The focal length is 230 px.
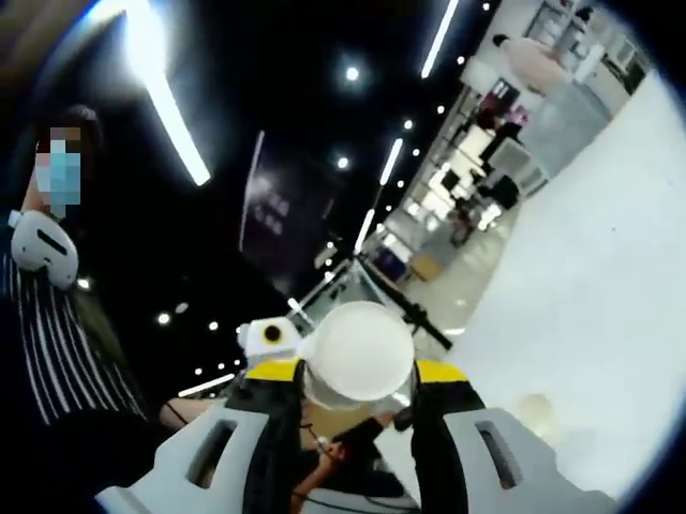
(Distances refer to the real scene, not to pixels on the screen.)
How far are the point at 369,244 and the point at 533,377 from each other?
6.297 metres

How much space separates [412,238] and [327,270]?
2.660 metres

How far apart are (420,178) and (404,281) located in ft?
9.214

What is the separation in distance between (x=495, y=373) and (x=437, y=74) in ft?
16.872

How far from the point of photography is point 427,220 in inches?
221.81

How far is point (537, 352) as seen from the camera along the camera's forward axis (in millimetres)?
286

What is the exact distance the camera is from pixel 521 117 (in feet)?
5.889

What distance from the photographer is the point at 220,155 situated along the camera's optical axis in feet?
6.932

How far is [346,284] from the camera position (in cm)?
658.8

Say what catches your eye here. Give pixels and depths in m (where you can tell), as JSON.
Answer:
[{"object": "white paper cup", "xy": [358, 354], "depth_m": 0.093}, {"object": "white table", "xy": [600, 268]}]

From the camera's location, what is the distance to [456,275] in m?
4.238

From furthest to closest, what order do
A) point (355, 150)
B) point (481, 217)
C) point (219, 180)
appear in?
1. point (481, 217)
2. point (355, 150)
3. point (219, 180)

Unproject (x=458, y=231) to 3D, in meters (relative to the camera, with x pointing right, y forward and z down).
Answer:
(2.560, 5.178, -0.717)

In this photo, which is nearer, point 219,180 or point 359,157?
point 219,180

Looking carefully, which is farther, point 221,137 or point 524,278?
point 221,137

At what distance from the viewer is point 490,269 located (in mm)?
2976

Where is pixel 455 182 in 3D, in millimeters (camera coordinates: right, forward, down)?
(2120, 4266, -1652)

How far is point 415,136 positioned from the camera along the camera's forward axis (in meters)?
4.682
